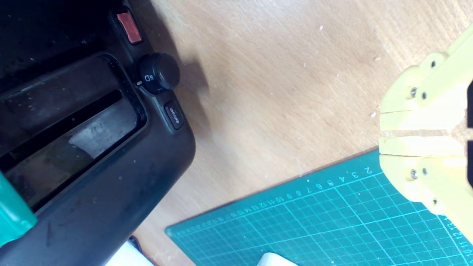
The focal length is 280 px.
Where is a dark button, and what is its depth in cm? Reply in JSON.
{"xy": [171, 107], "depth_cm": 28.7}
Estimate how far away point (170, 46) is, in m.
0.311
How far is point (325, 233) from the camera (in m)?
0.358
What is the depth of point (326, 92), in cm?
26.3
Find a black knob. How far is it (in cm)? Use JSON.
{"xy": [160, 73], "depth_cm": 25.1}
